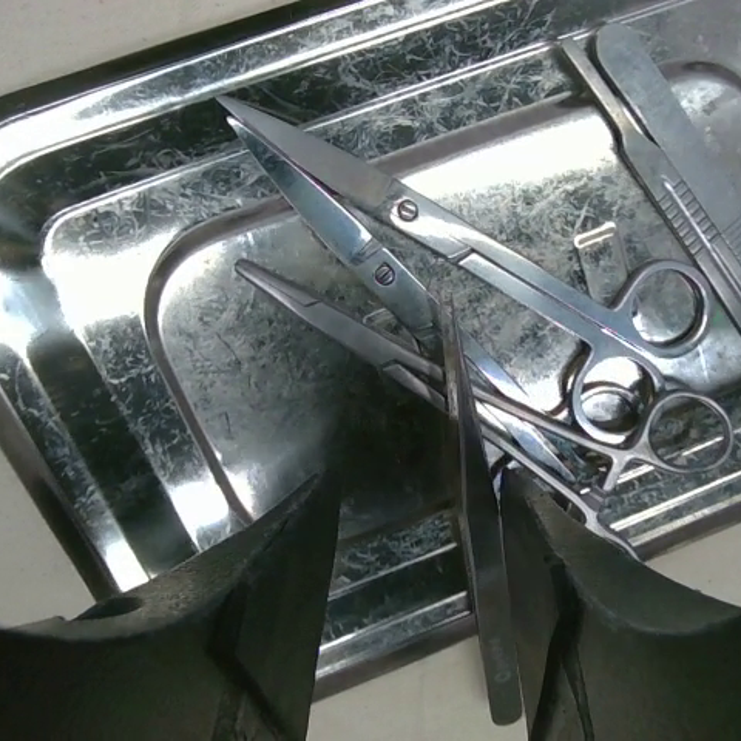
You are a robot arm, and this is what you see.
Prompt: For alignment with the small shiny rectangular steel tray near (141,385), what lateral step should the arm take, in cm?
Response: Left 7.0cm.

Prompt: How far does the camera sit from the small shiny rectangular steel tray, in cm?
Response: 14.9cm.

